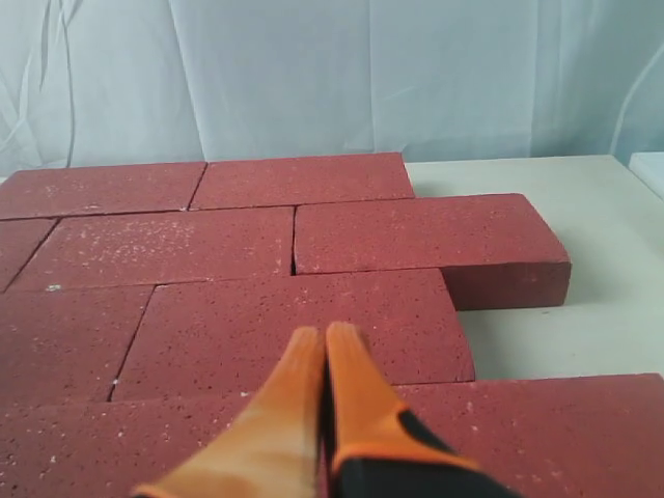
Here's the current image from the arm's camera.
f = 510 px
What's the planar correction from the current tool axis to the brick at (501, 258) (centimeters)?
right by 14.9 centimeters / down by 10.6 centimeters
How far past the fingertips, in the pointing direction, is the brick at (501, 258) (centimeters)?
29.5 centimeters
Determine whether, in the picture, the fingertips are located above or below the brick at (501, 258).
below
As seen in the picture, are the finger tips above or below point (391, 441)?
above
